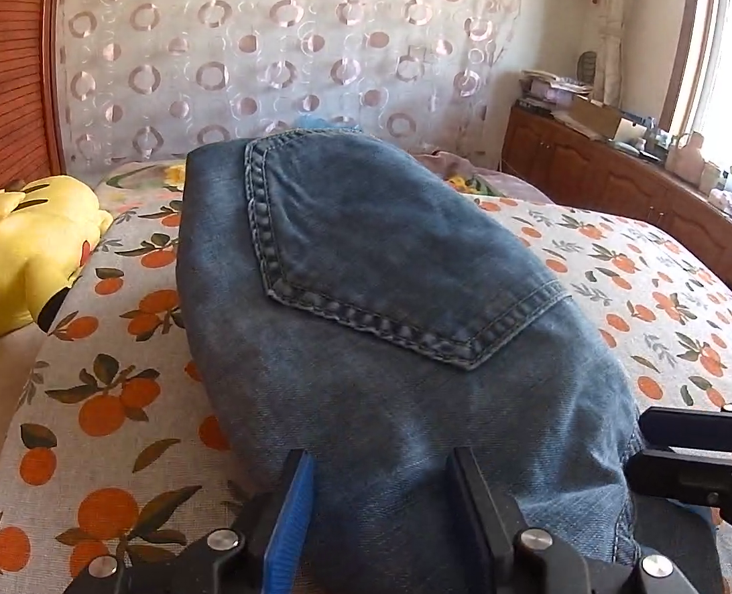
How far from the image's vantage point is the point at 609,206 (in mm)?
1496

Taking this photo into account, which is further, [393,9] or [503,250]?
[393,9]

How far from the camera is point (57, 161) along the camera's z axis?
82.9 cm

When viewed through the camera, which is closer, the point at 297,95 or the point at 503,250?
the point at 503,250

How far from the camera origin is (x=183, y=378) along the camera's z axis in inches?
6.97

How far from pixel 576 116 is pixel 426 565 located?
2068 millimetres

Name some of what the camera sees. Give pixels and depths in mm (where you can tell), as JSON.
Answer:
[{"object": "yellow plush toy", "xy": [21, 248]}, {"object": "pants", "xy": [390, 288], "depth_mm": 141}, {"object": "sheer curtain", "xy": [289, 47], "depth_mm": 1619}]

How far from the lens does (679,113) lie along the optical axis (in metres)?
1.409

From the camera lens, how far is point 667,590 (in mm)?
46

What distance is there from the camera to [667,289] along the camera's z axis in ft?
1.066

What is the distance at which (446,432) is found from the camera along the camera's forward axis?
113 millimetres

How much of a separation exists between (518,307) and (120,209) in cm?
93.2

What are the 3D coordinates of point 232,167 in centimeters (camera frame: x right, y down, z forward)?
(-5.5, -5.5, 16.0)

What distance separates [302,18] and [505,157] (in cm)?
130.1

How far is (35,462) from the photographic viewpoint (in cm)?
12.4

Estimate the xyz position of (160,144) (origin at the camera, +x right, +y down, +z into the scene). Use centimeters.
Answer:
(-95.0, -74.8, 167.7)

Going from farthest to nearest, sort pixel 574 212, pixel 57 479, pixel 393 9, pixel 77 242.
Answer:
pixel 393 9 → pixel 77 242 → pixel 574 212 → pixel 57 479

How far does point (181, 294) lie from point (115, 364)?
2.97 inches
